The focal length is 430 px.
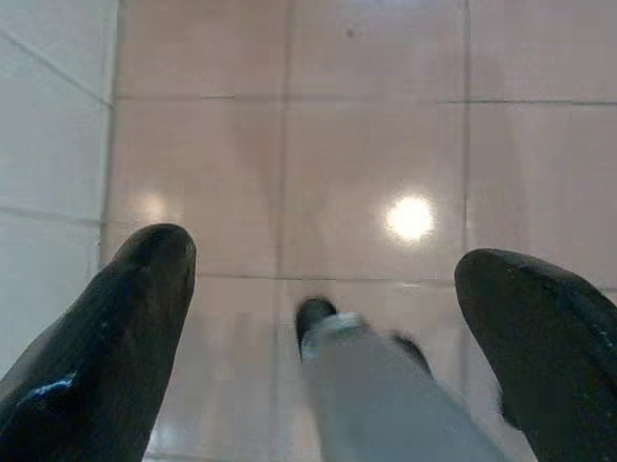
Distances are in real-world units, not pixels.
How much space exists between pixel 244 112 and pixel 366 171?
215 mm

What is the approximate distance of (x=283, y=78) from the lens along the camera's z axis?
678 millimetres

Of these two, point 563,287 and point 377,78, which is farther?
point 377,78

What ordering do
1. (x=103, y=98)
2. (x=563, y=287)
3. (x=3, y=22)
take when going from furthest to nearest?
(x=103, y=98)
(x=3, y=22)
(x=563, y=287)

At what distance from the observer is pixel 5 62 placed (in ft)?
1.441

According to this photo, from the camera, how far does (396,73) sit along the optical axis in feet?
2.192

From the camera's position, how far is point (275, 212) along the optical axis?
66.9cm

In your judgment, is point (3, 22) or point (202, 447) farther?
point (202, 447)

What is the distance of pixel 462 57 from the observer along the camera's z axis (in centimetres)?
66.4

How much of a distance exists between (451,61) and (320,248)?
0.355 m

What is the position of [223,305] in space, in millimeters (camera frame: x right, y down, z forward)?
(-132, 116, 667)

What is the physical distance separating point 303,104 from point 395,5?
0.703 feet

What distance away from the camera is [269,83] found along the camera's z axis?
2.229 ft

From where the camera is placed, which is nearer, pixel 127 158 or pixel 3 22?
pixel 3 22

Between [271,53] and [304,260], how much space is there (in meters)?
0.335

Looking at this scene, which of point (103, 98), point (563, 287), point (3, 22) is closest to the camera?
point (563, 287)

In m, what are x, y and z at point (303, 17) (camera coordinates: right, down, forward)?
(-0.008, -0.342, 0.681)

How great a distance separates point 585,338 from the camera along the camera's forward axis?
65 mm

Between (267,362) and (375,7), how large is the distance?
58.1 centimetres

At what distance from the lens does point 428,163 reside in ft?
2.159

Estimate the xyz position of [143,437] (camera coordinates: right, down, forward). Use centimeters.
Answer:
(-2.8, 3.5, 7.3)

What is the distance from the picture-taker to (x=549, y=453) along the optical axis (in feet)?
0.238
